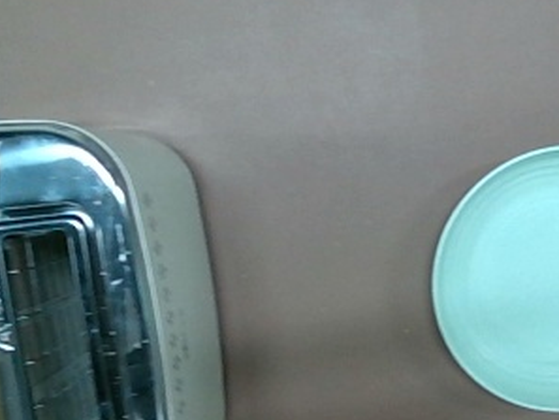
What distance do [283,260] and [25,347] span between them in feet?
0.70

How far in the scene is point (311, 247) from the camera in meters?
0.55

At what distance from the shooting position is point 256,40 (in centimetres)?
54.7

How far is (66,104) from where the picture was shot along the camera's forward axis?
56.3 cm

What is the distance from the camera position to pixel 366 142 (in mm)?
544

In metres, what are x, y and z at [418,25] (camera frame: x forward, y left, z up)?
(0.536, -0.102, 0.133)

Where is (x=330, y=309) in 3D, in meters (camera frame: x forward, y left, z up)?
(0.554, -0.040, -0.077)

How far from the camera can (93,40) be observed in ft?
1.83

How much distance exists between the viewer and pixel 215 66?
551 millimetres

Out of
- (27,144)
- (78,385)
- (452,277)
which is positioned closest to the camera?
(27,144)

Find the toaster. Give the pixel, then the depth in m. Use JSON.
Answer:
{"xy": [157, 334], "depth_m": 0.392}

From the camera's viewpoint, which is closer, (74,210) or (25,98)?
(74,210)

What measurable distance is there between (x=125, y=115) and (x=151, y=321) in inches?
8.57

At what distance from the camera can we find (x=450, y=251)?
20.89 inches

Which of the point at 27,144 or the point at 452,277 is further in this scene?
the point at 452,277

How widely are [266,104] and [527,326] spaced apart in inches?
10.16

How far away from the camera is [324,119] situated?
54.6cm

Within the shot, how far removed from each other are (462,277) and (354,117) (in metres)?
0.14
